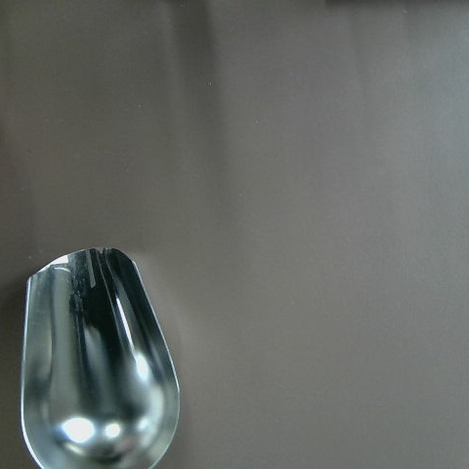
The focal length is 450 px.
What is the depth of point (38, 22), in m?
0.304
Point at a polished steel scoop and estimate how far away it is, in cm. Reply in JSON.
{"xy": [99, 362], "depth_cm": 28.9}
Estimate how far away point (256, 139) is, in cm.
31.7
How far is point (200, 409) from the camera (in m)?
0.322
